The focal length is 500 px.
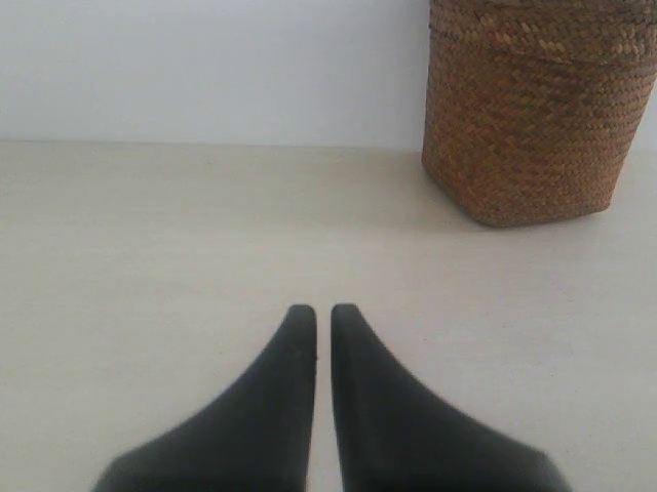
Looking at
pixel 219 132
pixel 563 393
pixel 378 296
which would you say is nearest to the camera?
pixel 563 393

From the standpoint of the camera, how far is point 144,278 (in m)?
0.439

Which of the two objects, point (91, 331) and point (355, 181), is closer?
point (91, 331)

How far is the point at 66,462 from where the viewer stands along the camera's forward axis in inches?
11.56

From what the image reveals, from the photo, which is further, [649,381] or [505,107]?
[505,107]

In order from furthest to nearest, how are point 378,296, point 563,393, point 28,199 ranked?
1. point 28,199
2. point 378,296
3. point 563,393

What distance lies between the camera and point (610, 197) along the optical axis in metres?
0.555

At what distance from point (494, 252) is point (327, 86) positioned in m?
0.307

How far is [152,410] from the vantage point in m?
0.326

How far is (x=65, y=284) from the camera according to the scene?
42.7cm

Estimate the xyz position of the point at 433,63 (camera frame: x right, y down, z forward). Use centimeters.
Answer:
(11.1, -16.7, 52.7)

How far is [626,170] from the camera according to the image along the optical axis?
67.1cm

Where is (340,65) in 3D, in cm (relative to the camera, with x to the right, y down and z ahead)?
(1.7, -20.0, 64.0)

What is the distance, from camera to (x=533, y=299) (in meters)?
0.436

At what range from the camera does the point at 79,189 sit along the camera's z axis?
1.867ft

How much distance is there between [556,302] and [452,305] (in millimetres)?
91

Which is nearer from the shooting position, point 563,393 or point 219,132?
point 563,393

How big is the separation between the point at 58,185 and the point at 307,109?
0.312 m

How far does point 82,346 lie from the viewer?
0.369m

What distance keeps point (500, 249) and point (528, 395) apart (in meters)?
0.181

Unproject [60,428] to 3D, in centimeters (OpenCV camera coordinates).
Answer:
(-16.3, 12.6, 31.2)

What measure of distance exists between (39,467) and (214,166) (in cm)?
40.3

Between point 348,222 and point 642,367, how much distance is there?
0.282 m
